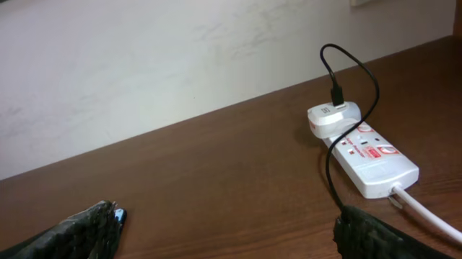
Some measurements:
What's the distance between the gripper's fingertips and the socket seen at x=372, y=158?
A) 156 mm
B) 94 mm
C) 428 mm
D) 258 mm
D
